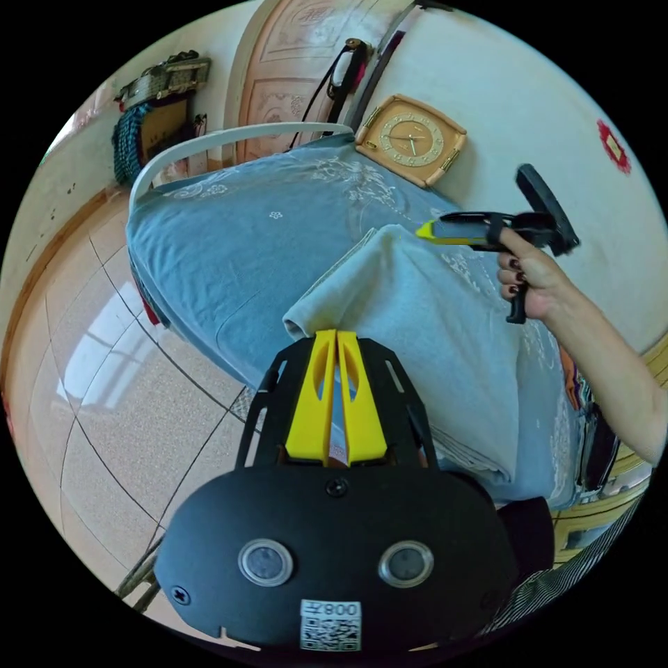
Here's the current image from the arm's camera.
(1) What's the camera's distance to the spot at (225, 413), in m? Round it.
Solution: 1.18 m
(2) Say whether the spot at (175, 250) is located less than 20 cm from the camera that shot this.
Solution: no
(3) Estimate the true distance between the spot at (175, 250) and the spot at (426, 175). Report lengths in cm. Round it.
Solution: 166 cm
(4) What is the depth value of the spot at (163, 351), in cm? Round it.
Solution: 117 cm
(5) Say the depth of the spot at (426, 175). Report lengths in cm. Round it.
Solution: 108 cm
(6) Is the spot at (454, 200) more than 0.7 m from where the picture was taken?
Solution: yes
